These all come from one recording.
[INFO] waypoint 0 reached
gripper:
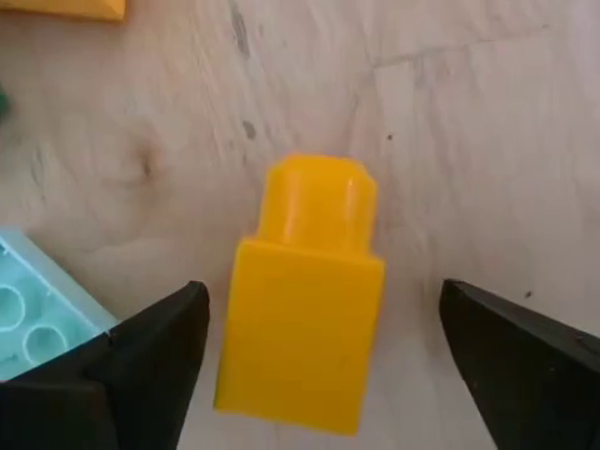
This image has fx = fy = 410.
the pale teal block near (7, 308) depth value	0.11 m
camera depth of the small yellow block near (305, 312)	0.08 m
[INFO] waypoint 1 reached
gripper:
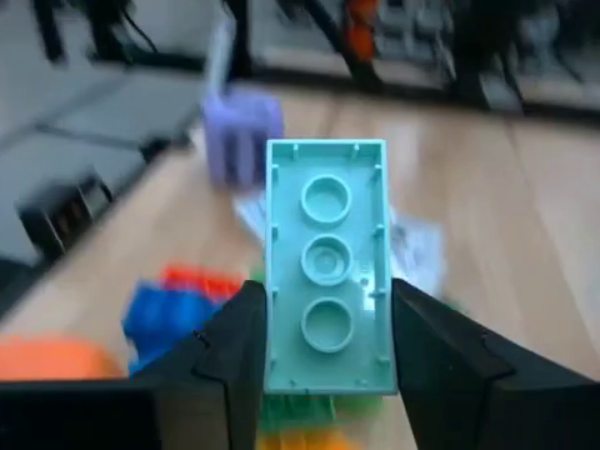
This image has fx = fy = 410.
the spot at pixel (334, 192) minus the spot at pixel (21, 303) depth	-0.19 m
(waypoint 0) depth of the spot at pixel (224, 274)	0.11 m
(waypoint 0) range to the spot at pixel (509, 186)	0.11 m
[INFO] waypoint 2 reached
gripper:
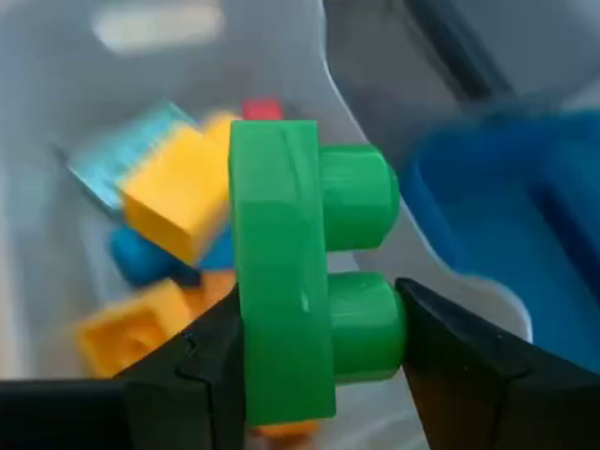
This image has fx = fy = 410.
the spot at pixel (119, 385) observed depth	0.03 m
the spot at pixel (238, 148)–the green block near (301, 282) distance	0.03 m
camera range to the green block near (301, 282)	0.08 m
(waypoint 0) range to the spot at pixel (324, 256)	0.08 m
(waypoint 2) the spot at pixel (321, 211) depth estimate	0.08 m
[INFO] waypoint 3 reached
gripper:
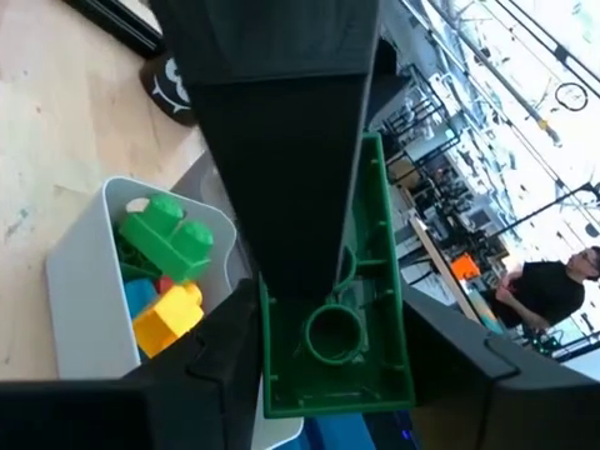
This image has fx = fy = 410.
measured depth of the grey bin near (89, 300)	0.24 m
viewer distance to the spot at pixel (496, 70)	4.48 m
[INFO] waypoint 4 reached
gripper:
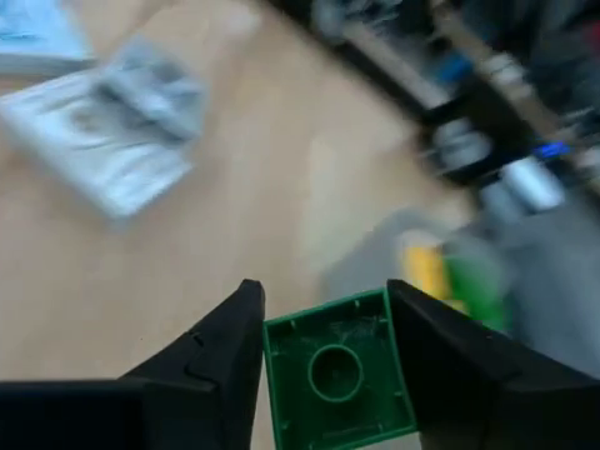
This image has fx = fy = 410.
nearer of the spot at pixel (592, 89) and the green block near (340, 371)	the green block near (340, 371)
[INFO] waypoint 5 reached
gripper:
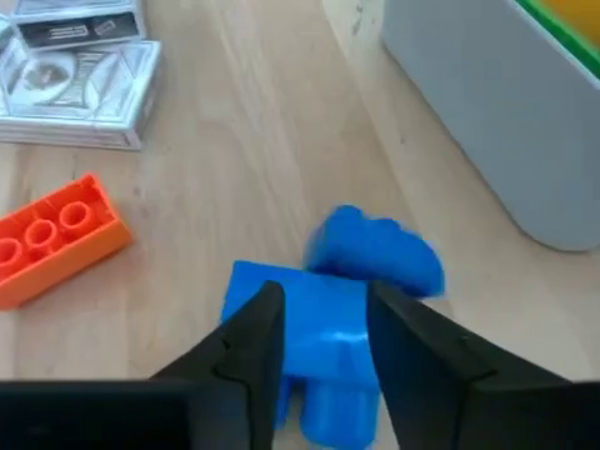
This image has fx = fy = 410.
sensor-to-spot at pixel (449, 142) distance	0.22 m
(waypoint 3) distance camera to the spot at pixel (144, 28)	0.60 m
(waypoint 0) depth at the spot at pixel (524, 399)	0.07 m
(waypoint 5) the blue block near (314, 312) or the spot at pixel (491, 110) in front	the blue block near (314, 312)
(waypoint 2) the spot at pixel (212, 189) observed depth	0.14 m
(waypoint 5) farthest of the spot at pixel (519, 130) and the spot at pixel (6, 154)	the spot at pixel (6, 154)
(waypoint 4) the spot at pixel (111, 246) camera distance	0.22 m
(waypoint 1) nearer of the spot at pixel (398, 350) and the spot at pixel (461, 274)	the spot at pixel (398, 350)
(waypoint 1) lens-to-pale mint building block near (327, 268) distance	0.10 m
